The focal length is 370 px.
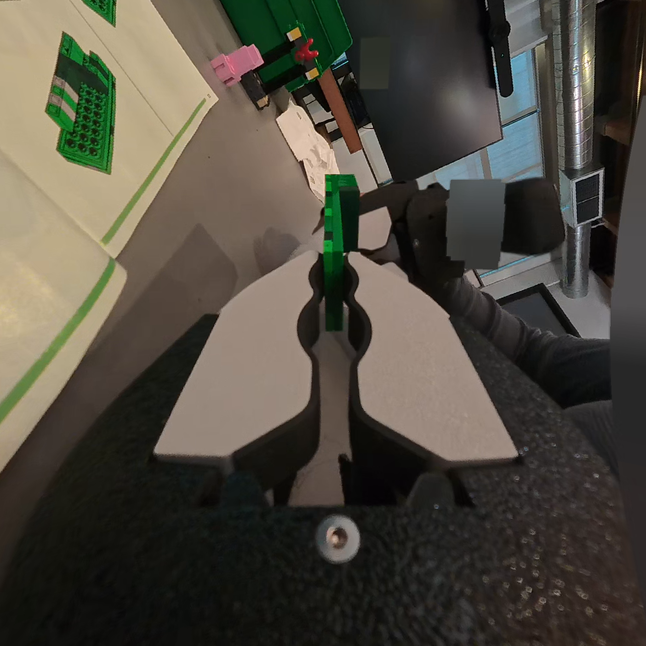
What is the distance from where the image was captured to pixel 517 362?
416 millimetres

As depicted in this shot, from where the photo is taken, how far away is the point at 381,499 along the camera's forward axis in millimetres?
241

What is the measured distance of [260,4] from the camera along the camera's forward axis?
0.409 m

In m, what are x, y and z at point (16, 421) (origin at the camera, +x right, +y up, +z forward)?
(-0.055, -0.017, 0.071)

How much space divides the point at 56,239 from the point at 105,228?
38mm

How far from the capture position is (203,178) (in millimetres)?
206

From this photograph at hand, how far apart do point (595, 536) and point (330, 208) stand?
0.128 metres

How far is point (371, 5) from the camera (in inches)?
84.66

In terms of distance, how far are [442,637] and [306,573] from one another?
17mm

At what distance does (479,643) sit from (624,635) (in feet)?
0.054

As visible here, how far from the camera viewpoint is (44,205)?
3.40 inches

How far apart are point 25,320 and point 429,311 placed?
89 mm

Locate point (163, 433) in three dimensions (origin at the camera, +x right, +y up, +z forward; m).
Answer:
(-0.029, -0.019, 0.071)

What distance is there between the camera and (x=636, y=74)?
2.756 metres

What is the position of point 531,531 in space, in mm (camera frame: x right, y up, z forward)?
(30, -29, 56)

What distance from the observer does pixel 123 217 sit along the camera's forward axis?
129 mm

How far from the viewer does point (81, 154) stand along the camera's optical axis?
12.1cm
